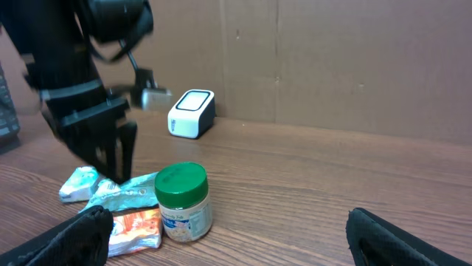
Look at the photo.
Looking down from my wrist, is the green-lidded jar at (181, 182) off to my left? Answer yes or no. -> Yes.
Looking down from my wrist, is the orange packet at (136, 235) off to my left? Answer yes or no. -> Yes.
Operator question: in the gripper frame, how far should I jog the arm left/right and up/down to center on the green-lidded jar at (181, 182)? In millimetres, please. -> Left by 66 millimetres; down by 106 millimetres.
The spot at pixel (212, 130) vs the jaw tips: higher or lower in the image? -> Higher.
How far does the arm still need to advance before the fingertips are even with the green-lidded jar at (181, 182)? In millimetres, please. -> 168 millimetres.
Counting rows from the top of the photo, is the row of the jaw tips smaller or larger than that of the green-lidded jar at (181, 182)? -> Larger.
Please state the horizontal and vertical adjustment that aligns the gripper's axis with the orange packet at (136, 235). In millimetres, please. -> Left by 120 millimetres; down by 166 millimetres.
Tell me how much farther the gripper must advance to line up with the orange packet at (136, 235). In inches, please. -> 5.5 inches.
